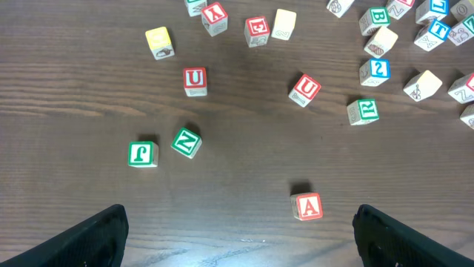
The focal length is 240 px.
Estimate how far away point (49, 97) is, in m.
0.34
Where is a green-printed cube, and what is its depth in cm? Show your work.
Position in the image: (187, 144)
Edges: (176, 136), (198, 149)
Size in pixels = sqrt((198 - 176)^2 + (149 - 136)^2) = 26 px
Real size ≈ 3.3 cm
Depth = focal length * real size / size in pixels = 240 * 3.3 / 26 = 30.5 cm
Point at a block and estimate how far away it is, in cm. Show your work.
Position in the image: (306, 88)
Edges: (296, 102), (313, 79)
Size in pixels = sqrt((313 - 296)^2 + (102 - 79)^2) = 29 px
Real size ≈ 3.9 cm
Depth = focal length * real size / size in pixels = 240 * 3.9 / 29 = 32.3 cm
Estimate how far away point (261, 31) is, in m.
0.35
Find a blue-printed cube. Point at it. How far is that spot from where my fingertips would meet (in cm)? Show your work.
Where the fingertips would meet: at (236, 219), depth ≈ 9.5 cm
Blue-printed cube: at (374, 70), depth ≈ 35.1 cm
Ahead = object depth - fingertip depth = 35.1 - 9.5 = 25.6 cm
Right of the fingertips ≈ 20.0 cm
Down from the fingertips ≈ -12.6 cm
Straight-line distance = sqrt(ahead^2 + right^2 + down^2) = sqrt(25.6^2 + 20.0^2 + (-12.6)^2) = 34.8 cm
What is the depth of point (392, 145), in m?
0.36
